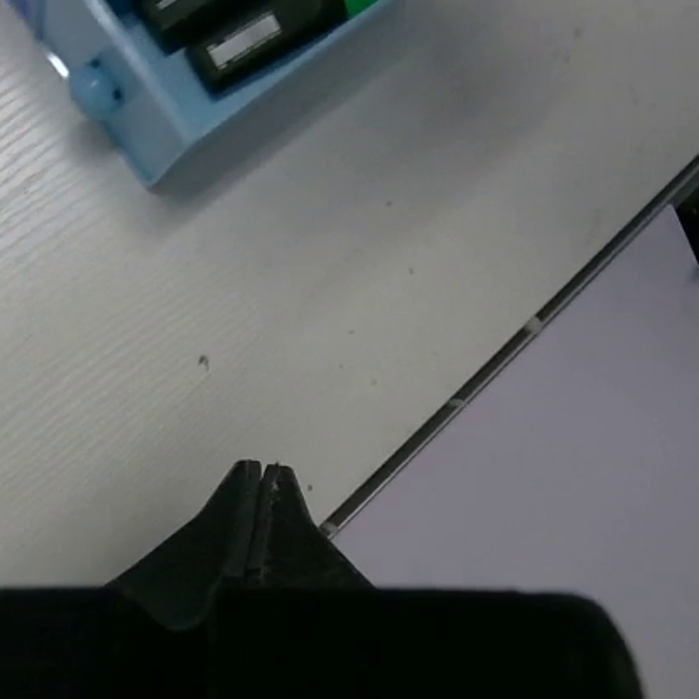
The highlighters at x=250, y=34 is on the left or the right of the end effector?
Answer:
left
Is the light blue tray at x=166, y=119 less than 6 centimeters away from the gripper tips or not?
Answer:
no
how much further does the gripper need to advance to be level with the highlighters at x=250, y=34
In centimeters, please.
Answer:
21.4 centimeters
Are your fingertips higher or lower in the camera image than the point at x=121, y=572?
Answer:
higher
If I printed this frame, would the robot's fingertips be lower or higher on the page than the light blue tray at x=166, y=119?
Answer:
lower
